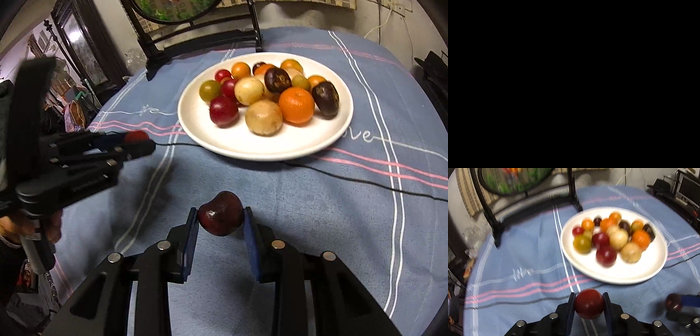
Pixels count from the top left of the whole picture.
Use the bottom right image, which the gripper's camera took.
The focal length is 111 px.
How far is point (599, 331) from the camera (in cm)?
15.9
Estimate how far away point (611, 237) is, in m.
0.21
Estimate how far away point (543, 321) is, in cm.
7.0
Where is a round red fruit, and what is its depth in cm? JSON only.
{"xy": [589, 304], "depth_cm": 10.1}
